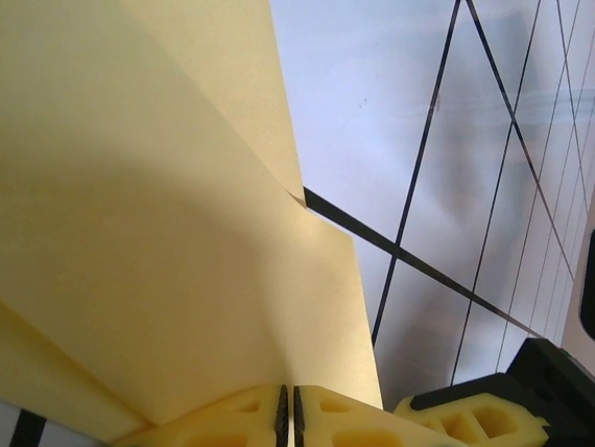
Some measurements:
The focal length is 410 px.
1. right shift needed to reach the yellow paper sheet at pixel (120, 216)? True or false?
False
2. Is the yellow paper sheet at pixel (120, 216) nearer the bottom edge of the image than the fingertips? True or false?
False
